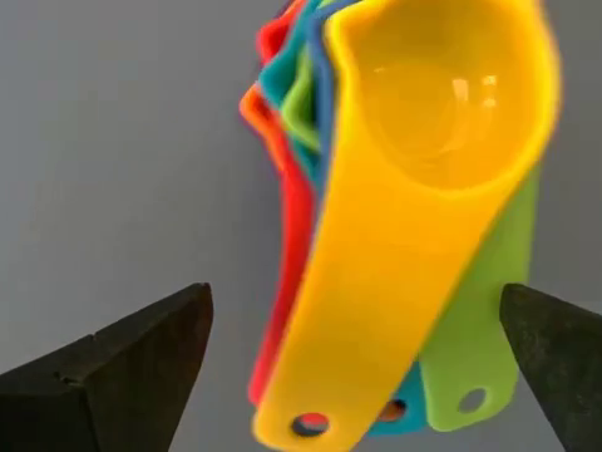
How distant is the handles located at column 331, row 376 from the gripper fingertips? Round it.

2 centimetres.

